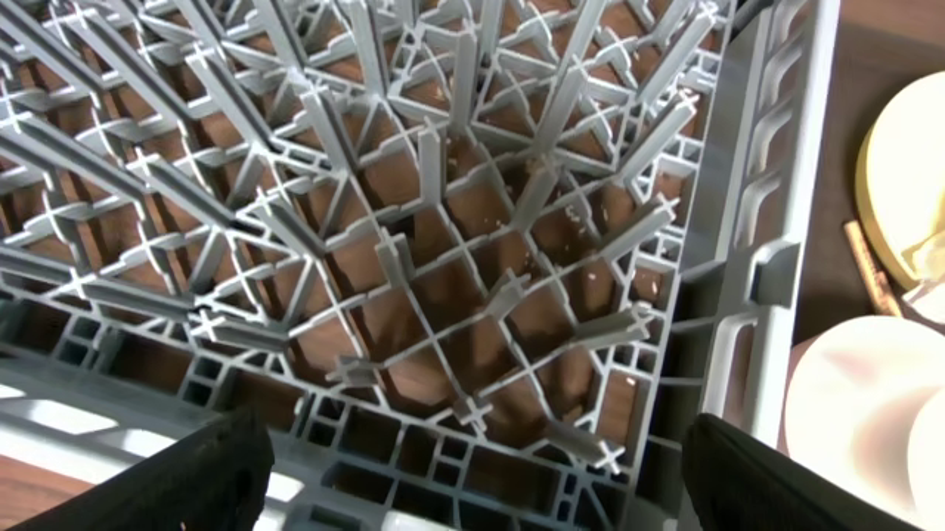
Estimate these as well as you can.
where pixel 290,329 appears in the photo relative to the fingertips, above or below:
Above
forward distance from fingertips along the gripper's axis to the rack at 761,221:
14.1 centimetres
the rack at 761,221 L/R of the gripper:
Right
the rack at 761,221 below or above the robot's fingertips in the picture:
Above
